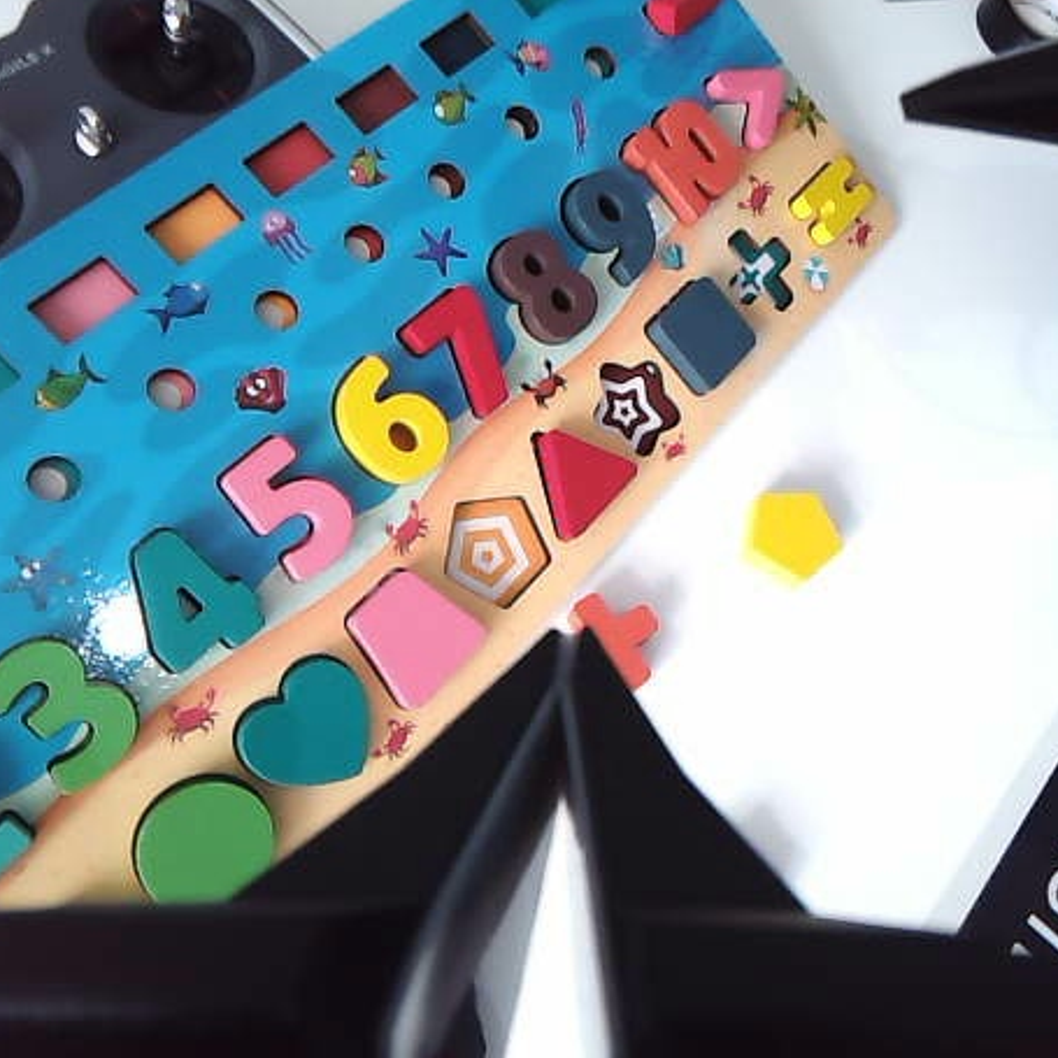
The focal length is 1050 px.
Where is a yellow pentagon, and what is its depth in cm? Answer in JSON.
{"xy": [794, 533], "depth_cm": 36.8}
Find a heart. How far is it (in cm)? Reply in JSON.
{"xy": [303, 738], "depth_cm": 29.4}
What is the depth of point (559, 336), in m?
0.350
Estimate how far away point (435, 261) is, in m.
0.341
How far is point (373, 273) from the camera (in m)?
0.330
